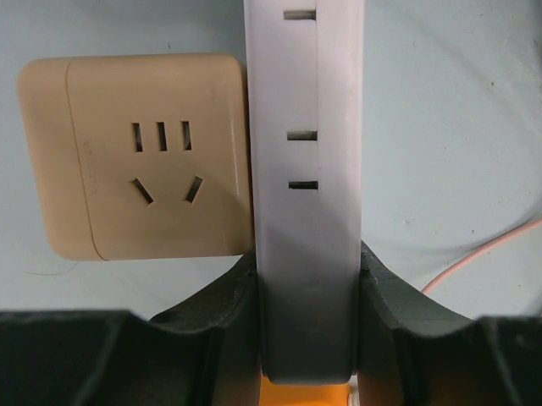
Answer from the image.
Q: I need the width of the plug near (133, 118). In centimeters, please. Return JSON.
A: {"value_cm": 5.6}
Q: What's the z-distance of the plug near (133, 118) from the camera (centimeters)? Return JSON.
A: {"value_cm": 9.1}
